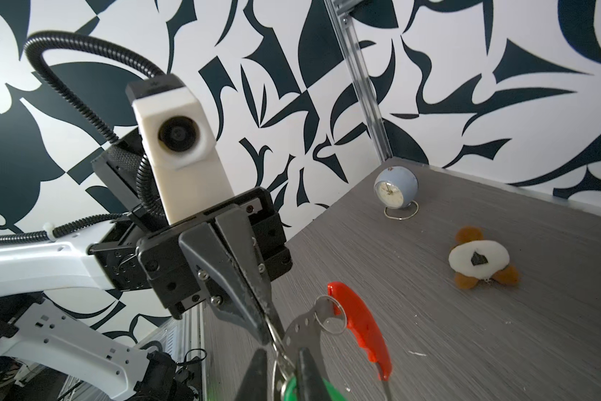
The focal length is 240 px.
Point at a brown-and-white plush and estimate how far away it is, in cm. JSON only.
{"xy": [477, 259], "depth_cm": 37.2}
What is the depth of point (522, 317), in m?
0.327
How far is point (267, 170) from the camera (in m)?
0.707
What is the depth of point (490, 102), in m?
0.443
